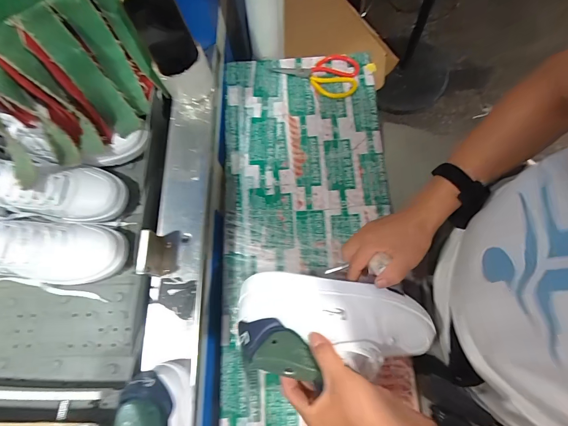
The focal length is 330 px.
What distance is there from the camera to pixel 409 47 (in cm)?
139.2

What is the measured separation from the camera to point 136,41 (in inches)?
21.79

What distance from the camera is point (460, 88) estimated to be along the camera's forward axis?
1467mm

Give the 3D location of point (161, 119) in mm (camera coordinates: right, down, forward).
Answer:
(-246, -189, 661)

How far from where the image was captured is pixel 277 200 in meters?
0.63

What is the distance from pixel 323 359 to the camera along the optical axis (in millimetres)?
383

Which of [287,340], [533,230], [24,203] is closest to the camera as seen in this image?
[533,230]

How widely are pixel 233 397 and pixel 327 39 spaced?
119.6 cm

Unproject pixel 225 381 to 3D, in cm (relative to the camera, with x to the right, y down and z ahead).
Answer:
(-9.8, 28.1, 54.5)

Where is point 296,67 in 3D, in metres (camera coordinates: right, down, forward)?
(0.026, -0.317, 0.715)

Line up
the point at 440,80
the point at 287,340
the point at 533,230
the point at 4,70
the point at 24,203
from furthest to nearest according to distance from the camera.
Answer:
the point at 440,80
the point at 24,203
the point at 4,70
the point at 287,340
the point at 533,230

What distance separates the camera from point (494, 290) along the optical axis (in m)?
0.38

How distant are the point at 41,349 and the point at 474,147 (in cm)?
76.0

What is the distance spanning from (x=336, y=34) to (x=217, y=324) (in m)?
1.11

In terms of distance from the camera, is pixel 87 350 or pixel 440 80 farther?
pixel 440 80

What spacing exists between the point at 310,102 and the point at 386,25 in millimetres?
1035

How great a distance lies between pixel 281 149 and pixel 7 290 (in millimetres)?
568

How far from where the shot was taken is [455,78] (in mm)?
1481

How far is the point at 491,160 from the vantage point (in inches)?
17.46

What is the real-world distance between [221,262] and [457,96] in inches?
53.69

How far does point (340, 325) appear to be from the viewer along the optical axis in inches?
16.74

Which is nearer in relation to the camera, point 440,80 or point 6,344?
point 6,344

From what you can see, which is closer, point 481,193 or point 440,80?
point 481,193
